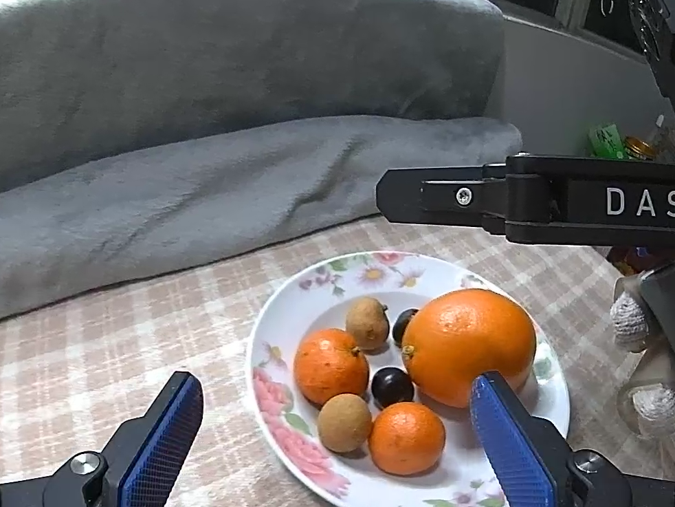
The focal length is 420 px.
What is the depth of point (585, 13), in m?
1.45
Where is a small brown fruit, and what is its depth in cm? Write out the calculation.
Location: (366, 320)
Edge pixels: (367, 297), (367, 351)
Span in pixels = 351 - 297 = 54 px
Physical span ≈ 3.1 cm
Distance from the camera = focal length × physical span / span in pixels = 420 × 3.1 / 54 = 24.1 cm
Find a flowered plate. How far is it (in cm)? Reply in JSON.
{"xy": [457, 494], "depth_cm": 16.9}
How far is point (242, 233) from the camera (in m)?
0.30
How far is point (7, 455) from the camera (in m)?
0.16
